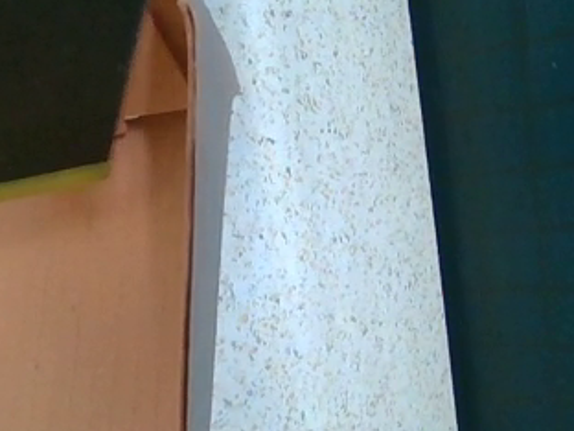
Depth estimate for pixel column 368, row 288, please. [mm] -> around 393 mm
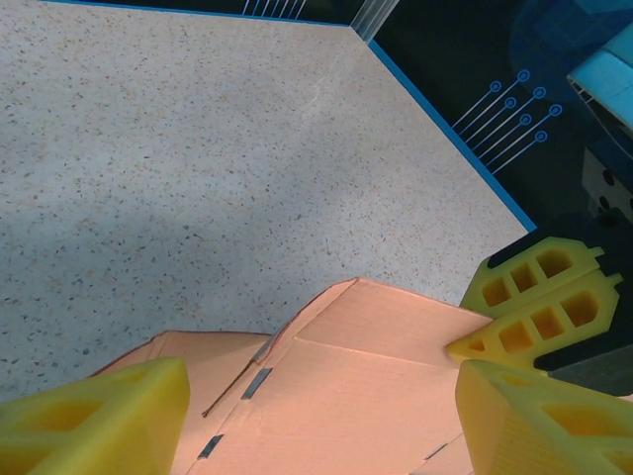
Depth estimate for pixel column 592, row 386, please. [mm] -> around 134 mm
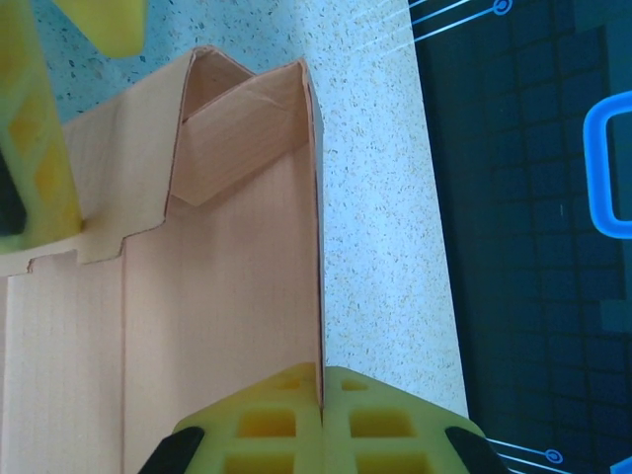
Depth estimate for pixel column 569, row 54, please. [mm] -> around 359 mm
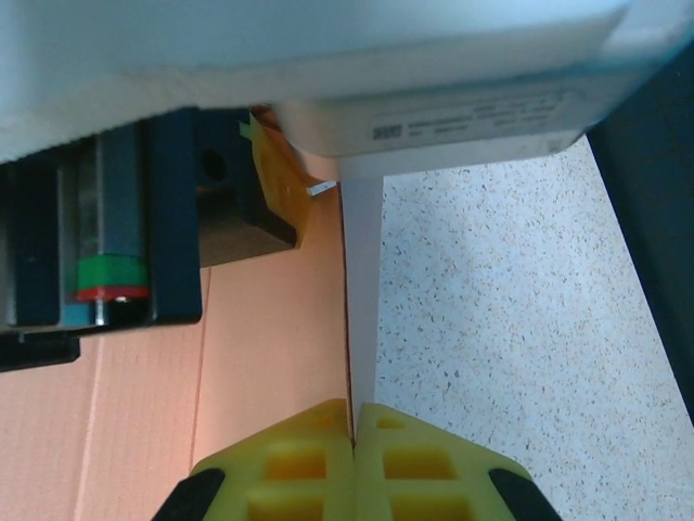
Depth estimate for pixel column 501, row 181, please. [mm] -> around 316 mm
